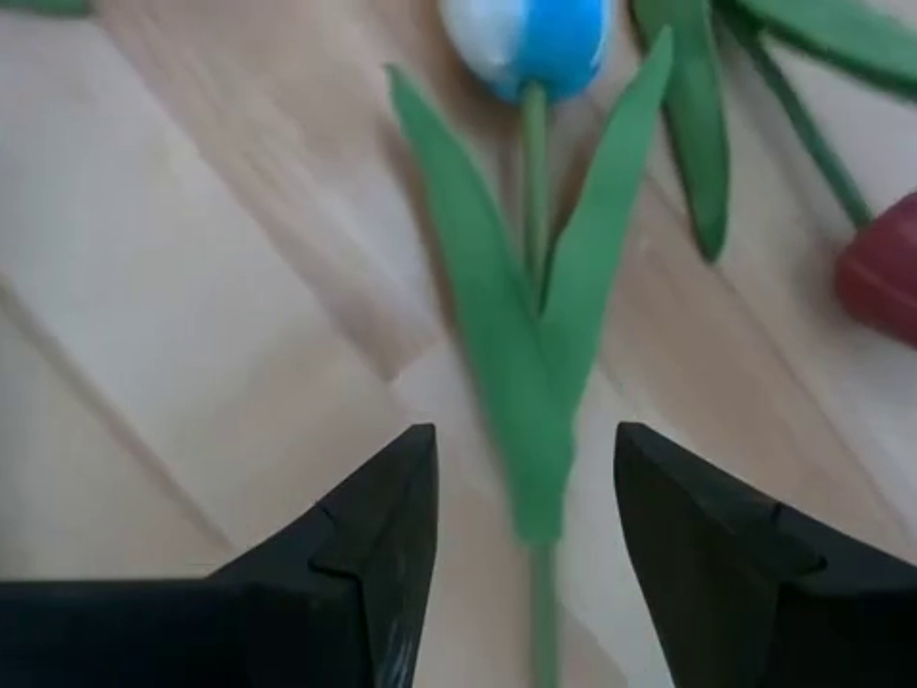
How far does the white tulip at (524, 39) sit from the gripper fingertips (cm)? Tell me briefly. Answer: I estimate 7.6 cm.
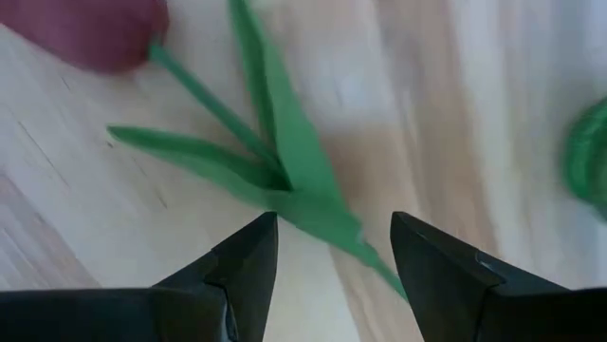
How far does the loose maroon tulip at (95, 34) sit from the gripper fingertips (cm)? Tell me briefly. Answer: I estimate 10.0 cm.
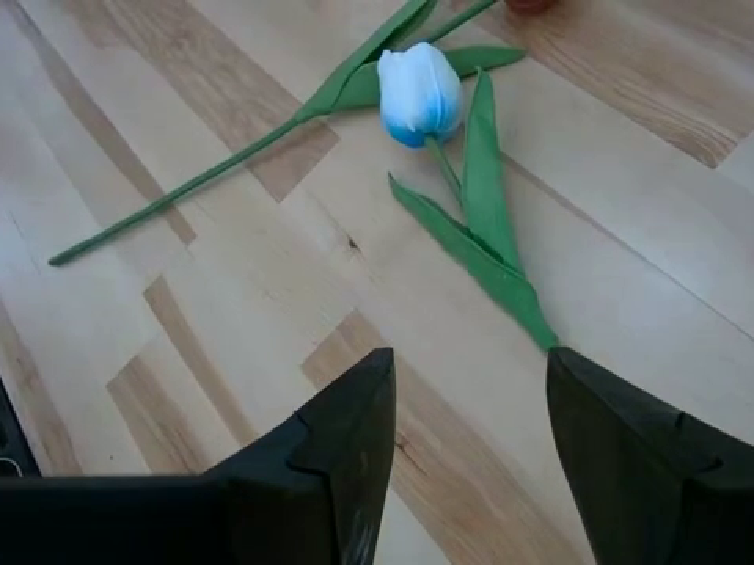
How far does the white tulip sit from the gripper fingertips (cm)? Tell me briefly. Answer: I estimate 14.8 cm.
